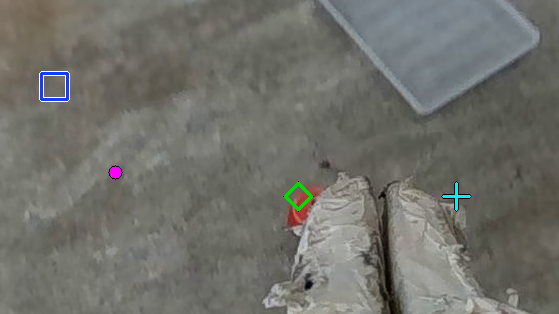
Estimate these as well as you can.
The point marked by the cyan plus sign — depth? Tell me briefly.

Roughly 28.3in.

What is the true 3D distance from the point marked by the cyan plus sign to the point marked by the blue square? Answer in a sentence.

That's roughly 21.7in.

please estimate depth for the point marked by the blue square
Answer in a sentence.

It's roughly 36.0in from the lens.

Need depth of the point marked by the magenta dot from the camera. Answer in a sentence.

I'd say 32.8in.

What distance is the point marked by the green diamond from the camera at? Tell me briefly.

Roughly 29.7in from the viewpoint.

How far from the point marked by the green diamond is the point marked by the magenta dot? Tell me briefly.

Somewhere around 9.4in.

